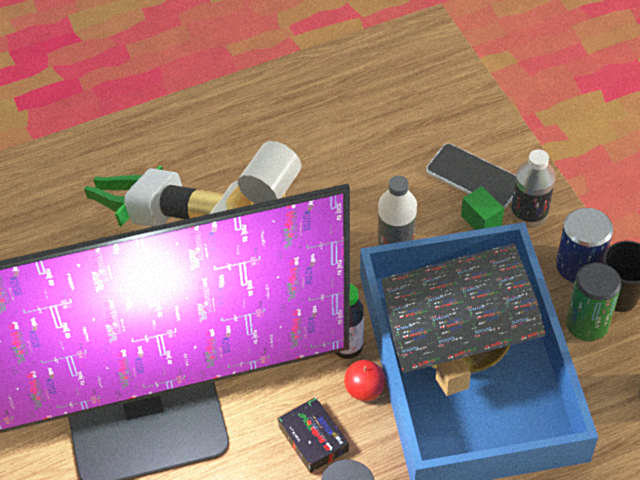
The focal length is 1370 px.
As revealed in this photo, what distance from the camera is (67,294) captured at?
170.0cm

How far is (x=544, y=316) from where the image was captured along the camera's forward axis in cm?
204.5

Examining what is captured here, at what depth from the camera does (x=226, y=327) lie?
185.5cm

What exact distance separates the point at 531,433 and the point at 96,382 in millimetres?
629

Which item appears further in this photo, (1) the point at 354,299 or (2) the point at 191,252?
(1) the point at 354,299

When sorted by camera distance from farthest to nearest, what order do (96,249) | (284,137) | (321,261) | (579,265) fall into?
(284,137)
(579,265)
(321,261)
(96,249)

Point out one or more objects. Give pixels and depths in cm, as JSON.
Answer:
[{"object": "bottle", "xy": [533, 190], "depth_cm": 212.9}, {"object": "can", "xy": [593, 301], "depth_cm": 198.8}]

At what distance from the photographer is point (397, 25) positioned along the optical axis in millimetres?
2478

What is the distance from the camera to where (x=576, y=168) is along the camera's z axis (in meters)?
3.16

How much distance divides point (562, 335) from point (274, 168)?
514mm

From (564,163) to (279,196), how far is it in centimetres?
150.3

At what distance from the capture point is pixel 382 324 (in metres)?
2.01

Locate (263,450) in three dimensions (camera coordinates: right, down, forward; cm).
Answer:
(-8.2, 30.5, 198.0)

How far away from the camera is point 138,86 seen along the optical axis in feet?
10.94

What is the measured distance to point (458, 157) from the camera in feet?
7.49

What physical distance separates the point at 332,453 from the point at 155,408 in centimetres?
26.8

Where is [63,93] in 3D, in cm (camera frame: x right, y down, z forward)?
(-62.3, -35.6, 332.5)

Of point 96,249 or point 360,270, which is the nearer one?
point 96,249
